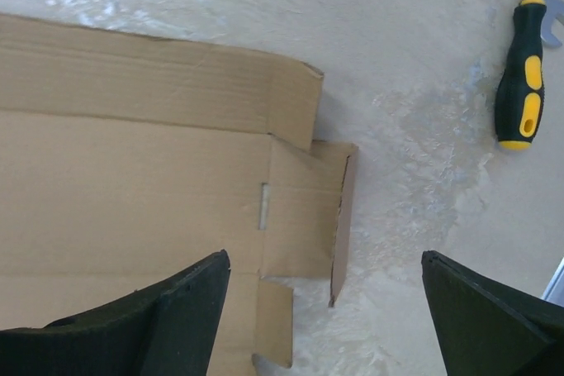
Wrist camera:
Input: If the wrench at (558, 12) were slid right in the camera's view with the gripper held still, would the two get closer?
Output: No
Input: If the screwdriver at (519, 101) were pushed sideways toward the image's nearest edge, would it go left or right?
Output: Right
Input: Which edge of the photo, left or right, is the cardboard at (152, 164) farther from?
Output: Right
